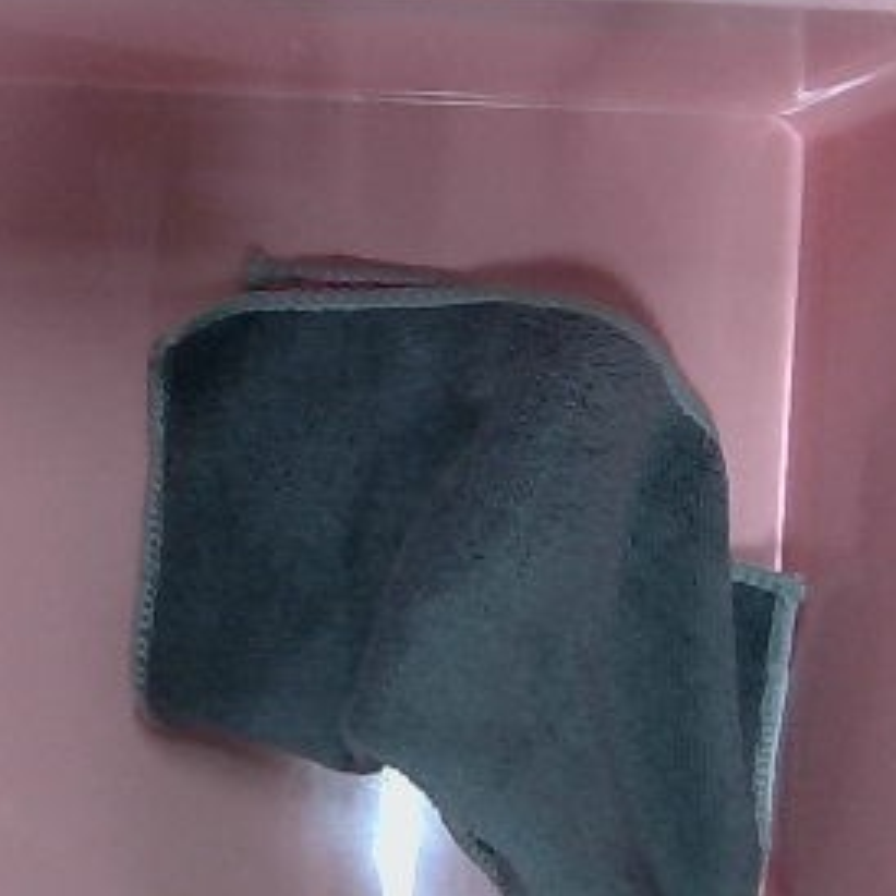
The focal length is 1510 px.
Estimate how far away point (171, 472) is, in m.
0.369
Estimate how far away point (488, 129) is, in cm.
36.7
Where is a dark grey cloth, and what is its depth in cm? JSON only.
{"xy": [439, 557], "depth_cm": 33.0}
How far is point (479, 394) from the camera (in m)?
0.353
